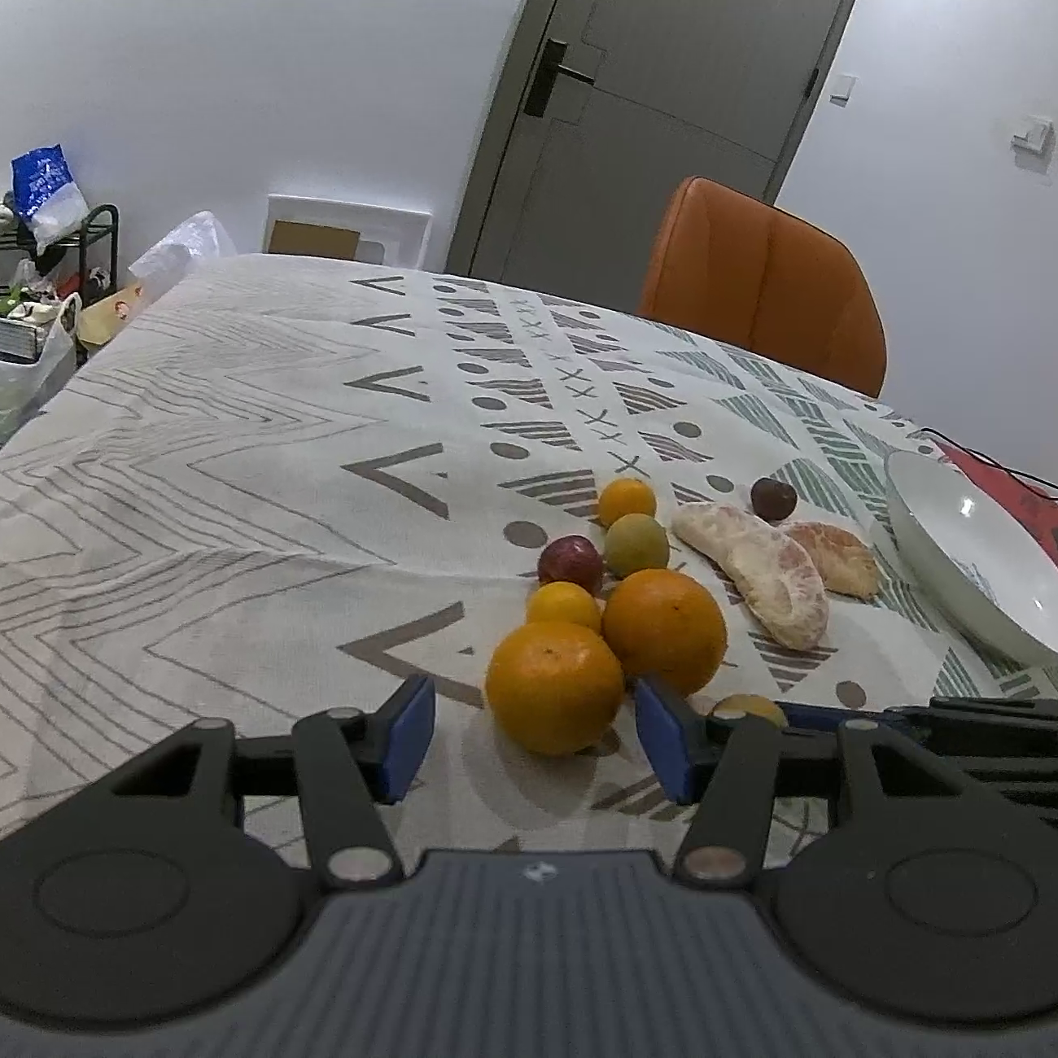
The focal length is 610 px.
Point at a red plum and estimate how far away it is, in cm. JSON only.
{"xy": [570, 562], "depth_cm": 21.3}
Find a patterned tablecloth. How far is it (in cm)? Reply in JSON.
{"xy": [237, 489], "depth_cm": 20.9}
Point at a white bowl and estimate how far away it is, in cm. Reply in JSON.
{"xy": [977, 562], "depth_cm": 37.2}
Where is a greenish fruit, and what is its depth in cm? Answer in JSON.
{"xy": [637, 544], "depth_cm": 23.4}
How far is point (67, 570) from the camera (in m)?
0.157
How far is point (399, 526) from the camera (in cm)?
22.3
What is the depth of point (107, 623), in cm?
15.1
